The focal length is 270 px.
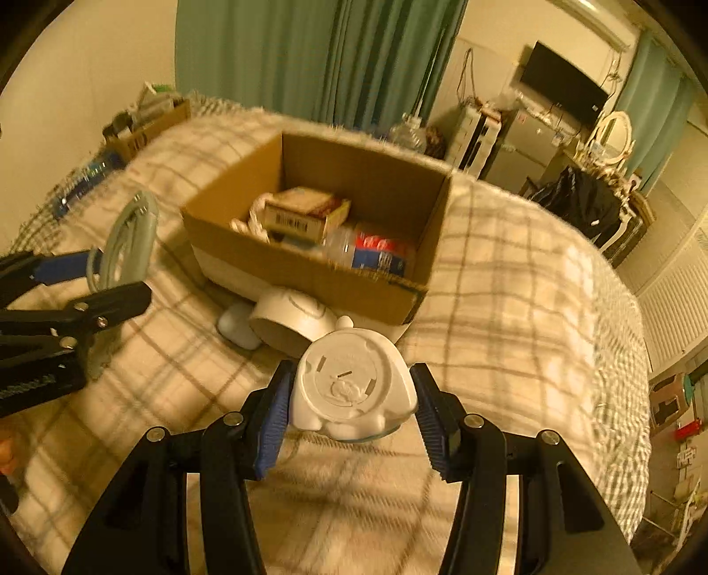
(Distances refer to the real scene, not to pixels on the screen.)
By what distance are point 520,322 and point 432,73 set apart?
2262mm

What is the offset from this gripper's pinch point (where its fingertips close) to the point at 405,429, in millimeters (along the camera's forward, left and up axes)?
(34, -33, -51)

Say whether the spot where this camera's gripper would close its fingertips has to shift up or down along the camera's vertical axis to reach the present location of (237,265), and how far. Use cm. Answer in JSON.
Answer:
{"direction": "up", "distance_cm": 6.3}

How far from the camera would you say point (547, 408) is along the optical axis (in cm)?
17.2

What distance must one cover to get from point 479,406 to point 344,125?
98.99 inches

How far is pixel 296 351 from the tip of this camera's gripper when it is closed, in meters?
0.12

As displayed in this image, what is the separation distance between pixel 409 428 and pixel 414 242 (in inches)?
9.90

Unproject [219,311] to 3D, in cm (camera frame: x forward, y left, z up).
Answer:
(26.3, 14.3, -1.6)

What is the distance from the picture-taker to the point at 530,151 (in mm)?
1424

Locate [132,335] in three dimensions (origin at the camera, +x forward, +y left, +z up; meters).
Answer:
(0.178, 0.193, -0.034)

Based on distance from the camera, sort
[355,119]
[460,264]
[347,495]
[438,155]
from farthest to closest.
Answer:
[355,119] > [438,155] > [460,264] > [347,495]

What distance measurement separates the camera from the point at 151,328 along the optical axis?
0.19 meters

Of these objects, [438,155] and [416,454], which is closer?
[416,454]

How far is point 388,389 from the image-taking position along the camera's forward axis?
95mm

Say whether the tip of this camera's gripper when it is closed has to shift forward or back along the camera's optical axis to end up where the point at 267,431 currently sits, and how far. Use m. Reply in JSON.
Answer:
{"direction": "back", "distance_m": 0.058}

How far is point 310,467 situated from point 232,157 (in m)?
0.41

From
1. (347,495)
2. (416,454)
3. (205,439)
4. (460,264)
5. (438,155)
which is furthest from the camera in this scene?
(438,155)

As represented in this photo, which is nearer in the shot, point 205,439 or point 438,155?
point 205,439

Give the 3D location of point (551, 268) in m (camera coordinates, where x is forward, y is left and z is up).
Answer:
(0.289, -0.258, 0.038)

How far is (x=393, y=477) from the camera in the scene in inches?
5.11

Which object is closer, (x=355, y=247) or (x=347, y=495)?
(x=347, y=495)

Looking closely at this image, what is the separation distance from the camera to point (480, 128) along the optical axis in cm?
142.4

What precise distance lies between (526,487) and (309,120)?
2.48 meters

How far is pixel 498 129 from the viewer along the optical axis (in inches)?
53.97

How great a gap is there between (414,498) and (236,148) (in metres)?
0.49

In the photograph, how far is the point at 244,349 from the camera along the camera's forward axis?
0.24 m
